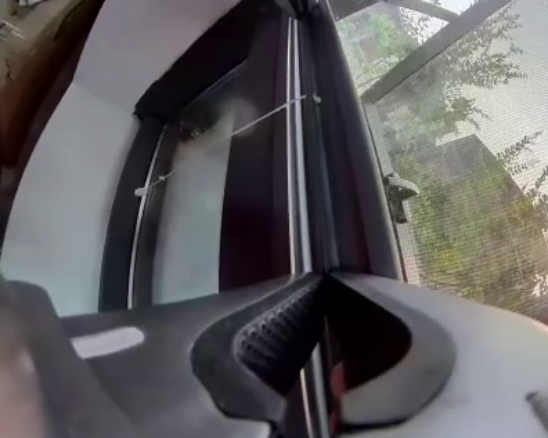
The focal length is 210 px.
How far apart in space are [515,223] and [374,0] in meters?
0.536

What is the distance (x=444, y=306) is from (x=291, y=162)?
120 mm

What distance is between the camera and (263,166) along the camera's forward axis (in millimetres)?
161

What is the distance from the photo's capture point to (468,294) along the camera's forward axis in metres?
0.293

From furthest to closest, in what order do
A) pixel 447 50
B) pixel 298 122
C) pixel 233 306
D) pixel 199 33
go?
pixel 199 33
pixel 447 50
pixel 298 122
pixel 233 306

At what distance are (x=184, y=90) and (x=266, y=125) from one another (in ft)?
1.872

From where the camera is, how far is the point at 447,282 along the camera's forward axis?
0.311m

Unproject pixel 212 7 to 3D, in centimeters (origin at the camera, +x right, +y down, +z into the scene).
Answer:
(-16.9, -44.8, 32.8)

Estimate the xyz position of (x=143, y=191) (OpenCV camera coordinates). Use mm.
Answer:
(-436, -74, 677)

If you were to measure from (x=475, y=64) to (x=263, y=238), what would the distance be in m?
0.554

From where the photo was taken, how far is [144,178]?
68.7 cm

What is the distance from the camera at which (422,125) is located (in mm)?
357

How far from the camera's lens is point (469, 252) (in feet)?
0.925

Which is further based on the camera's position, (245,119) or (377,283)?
(245,119)

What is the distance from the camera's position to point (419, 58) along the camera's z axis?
31.8 centimetres

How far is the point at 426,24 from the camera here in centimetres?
26.3

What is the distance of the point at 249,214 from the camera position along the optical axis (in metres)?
0.166

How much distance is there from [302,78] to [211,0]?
41.9 cm

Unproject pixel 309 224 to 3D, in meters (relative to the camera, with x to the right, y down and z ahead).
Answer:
(0.022, 0.004, 0.133)

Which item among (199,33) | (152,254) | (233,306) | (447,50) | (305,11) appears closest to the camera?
(233,306)

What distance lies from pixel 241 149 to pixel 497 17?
64.9cm

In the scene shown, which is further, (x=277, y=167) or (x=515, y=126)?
(x=515, y=126)

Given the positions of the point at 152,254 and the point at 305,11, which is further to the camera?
the point at 152,254
